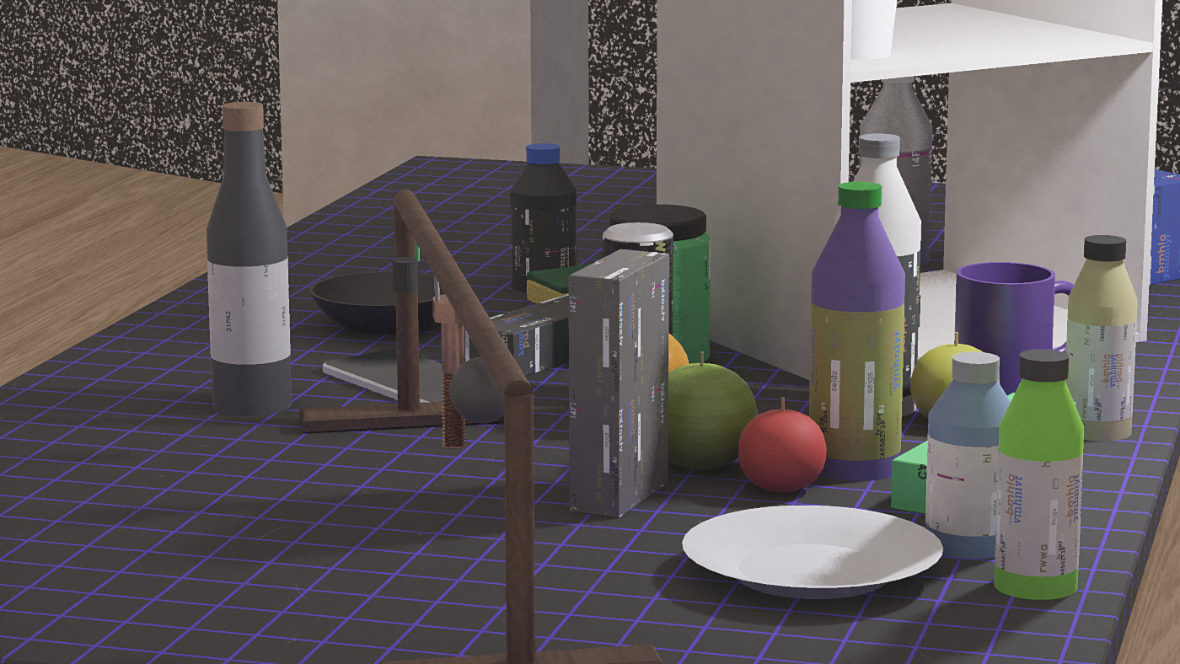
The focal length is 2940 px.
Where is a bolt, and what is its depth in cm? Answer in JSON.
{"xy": [448, 367], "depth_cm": 199.0}
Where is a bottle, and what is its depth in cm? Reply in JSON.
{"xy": [1102, 340], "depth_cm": 211.6}
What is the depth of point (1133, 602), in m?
1.87
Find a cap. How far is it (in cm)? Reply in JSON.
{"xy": [404, 275], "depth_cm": 207.4}
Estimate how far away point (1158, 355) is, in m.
2.37
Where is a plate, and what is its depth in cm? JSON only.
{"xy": [812, 549], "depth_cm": 188.3}
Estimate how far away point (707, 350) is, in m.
2.34
